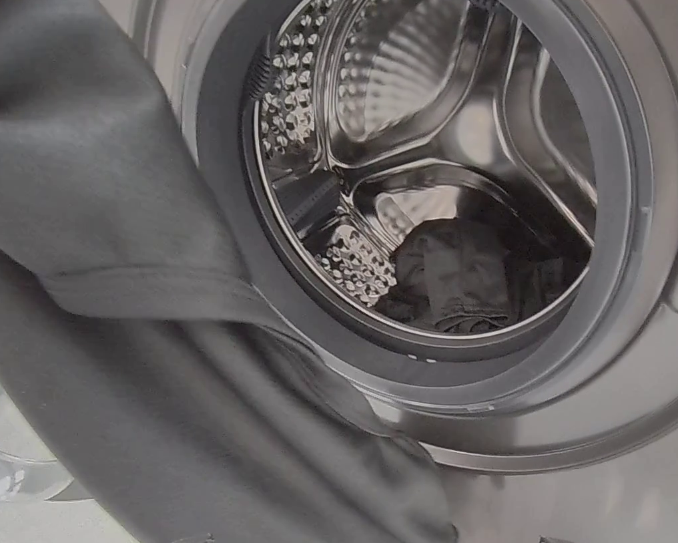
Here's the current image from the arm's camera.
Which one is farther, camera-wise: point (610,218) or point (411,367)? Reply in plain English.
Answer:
Point (411,367).
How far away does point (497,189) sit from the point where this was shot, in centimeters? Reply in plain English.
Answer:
Roughly 42.2 centimetres from the viewpoint.
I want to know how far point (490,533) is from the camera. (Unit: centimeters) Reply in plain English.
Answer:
About 28.9 centimetres.
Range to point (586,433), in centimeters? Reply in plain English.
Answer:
17.1 centimetres, roughly.
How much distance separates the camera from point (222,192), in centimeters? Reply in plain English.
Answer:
30.5 centimetres or so.
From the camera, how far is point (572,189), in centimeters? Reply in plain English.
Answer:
Roughly 36.4 centimetres from the viewpoint.
